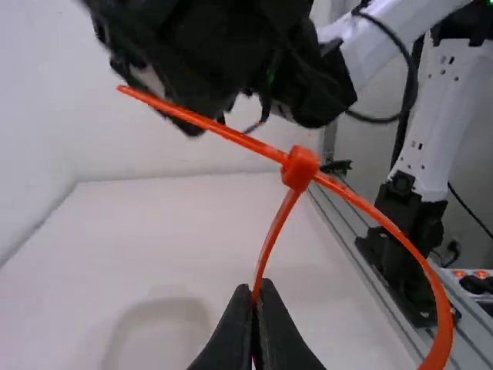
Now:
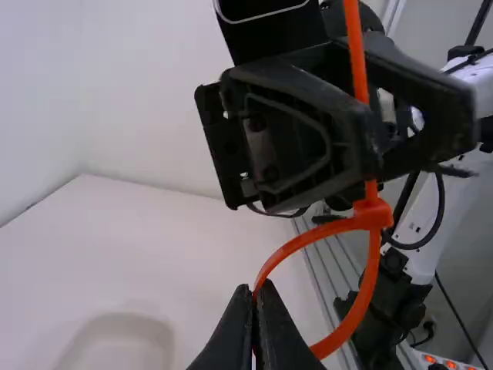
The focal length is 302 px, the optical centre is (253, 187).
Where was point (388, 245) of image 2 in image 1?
[395, 169]
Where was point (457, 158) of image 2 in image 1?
[448, 61]
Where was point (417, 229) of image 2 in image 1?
[420, 146]
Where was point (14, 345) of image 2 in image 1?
[59, 353]
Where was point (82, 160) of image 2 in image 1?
[75, 170]
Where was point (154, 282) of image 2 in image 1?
[176, 266]
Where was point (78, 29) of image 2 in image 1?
[29, 35]
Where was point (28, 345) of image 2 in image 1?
[72, 350]
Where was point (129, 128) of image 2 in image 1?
[112, 125]
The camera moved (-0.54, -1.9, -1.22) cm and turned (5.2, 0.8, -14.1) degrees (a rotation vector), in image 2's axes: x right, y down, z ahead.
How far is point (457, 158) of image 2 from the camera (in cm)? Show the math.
Same point in image 1: (448, 61)
Lens distortion: small
Corrected for the turn = (448, 61) rotated by (-5.2, -0.8, 14.1) degrees = (458, 141)
Parallax in y = 141 - 158 = -17 px
Pixels from centre = 141 - 187 = -46 px
Depth = (focal length · move down - pixels from centre · move ahead) / parallax = (302 · (-1.9) - (-46) · (-1.22)) / (-17) = (-573.8 - 56.12) / (-17) = -629.92 / (-17) = 37.1 cm
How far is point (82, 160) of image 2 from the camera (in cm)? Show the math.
Same point in image 1: (75, 170)
Lens distortion: small
Corrected for the turn = (75, 170) rotated by (-5.2, -0.8, 14.1) degrees = (77, 154)
Parallax in y = 154 - 160 = -6 px, too small to triangulate
Depth ≈ 93.2 cm
